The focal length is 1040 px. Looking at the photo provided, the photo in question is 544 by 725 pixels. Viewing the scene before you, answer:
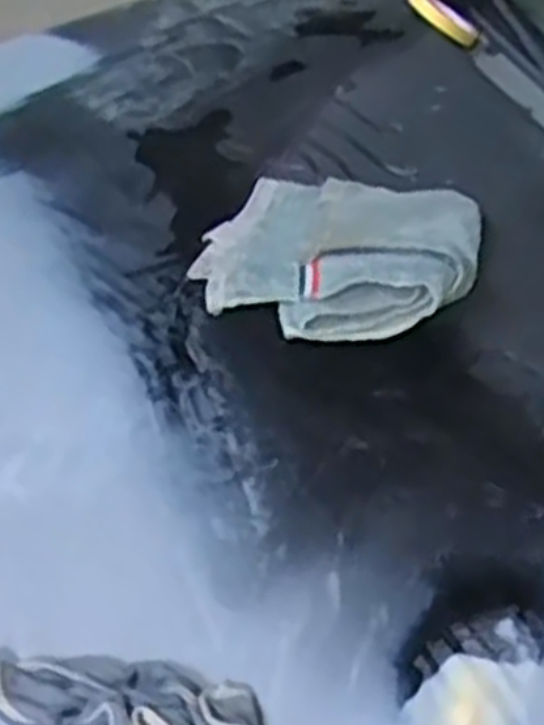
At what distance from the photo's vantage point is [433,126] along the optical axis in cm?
107.6

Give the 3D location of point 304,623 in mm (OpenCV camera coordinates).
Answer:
(21, 173, 687)

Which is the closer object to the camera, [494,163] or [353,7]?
[494,163]

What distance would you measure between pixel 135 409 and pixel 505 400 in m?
0.291

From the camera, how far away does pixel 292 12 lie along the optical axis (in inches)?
51.96

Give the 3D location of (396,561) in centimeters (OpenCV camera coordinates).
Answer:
(8.5, 13.5, 70.5)

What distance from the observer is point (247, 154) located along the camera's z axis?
3.496 feet

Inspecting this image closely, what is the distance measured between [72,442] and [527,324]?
37.3 cm

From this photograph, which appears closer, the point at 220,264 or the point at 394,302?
the point at 394,302

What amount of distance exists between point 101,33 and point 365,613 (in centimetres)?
95.3

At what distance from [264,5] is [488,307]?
68.1 centimetres

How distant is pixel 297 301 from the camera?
87.0cm

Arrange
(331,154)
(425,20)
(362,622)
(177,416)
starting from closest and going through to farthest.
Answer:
(362,622) < (177,416) < (331,154) < (425,20)

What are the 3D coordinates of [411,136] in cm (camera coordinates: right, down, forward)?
(14.2, -23.1, 106.1)

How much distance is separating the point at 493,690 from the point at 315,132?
2.046 feet

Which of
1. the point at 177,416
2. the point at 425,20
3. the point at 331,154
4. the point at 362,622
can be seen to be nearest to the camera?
the point at 362,622

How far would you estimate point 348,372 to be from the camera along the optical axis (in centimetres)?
83.2

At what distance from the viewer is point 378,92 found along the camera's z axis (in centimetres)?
112.8

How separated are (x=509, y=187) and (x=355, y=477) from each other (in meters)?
0.363

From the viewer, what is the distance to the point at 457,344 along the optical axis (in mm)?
825

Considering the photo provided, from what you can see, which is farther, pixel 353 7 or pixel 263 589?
pixel 353 7

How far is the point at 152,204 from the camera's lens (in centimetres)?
100.8

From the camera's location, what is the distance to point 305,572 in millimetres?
709
